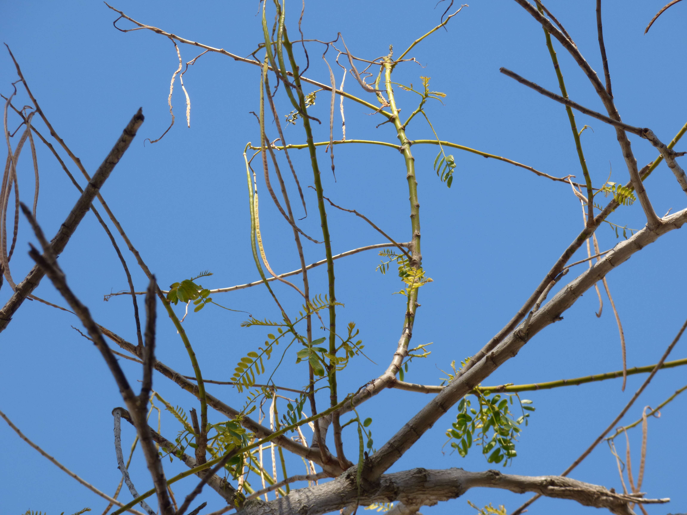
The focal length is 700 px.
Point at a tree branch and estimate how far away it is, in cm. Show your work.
Location: (226, 408)
Edges: (101, 329), (338, 474)
Apparent size = sqrt((338 - 101)**2 + (474 - 329)**2) = 278 px
True size ~ 56.6 cm
Distance = focal length * true size / apparent size = 700 * 56.6 / 278 = 142.5 cm
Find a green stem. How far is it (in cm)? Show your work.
Location: (321, 220)
Edges: (286, 31), (335, 401)
Apparent size = sqrt((335 - 286)**2 + (401 - 31)**2) = 373 px
True size ~ 65.6 cm
Distance = focal length * true size / apparent size = 700 * 65.6 / 373 = 123.1 cm
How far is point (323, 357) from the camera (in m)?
1.35
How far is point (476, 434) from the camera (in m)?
1.64
